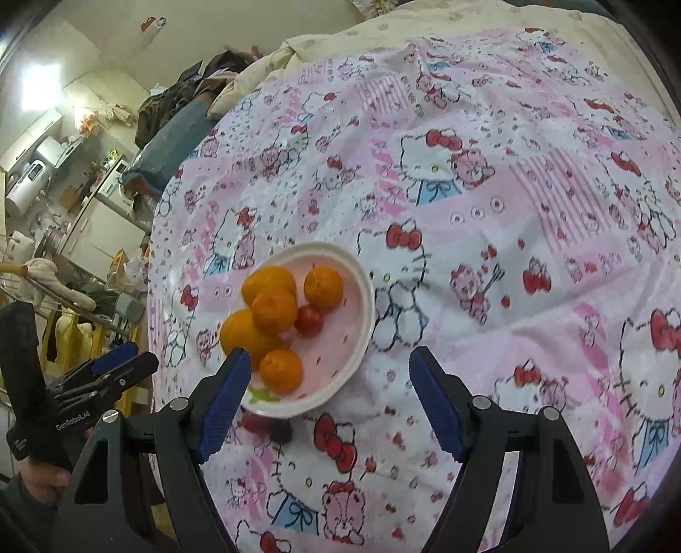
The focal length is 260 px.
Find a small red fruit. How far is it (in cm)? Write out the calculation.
Position in the image: (309, 320)
Endpoints: (305, 337), (313, 305)
Apparent size = √((313 - 305)² + (337 - 305)²) = 33 px
Physical size ≈ 3.4 cm
Depth = focal length × physical size / apparent size = 260 × 3.4 / 33 = 26.8 cm
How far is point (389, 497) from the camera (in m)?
0.15
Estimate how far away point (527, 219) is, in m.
0.18
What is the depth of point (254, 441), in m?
0.24
